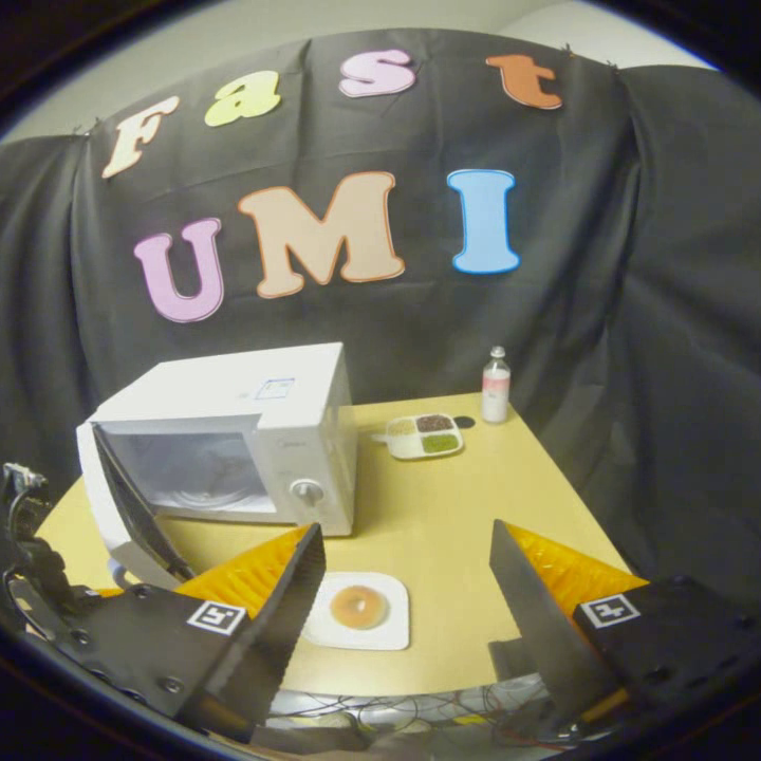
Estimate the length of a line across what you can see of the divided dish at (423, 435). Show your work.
Physical size ≈ 18.5 cm
Edges: (378, 441), (460, 432)
Size in pixels = sqrt((460 - 378)^2 + (441 - 432)^2) = 82 px
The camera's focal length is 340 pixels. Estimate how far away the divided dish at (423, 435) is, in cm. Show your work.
Distance = focal length * physical size / size in pixels = 340 * 18.5 / 82 = 76.7 cm
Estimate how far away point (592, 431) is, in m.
0.931
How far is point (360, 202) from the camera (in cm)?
64.4
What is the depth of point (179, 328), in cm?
74.5
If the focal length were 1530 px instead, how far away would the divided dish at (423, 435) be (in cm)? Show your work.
Distance = focal length * physical size / size in pixels = 1530 * 18.5 / 82 = 345.2 cm
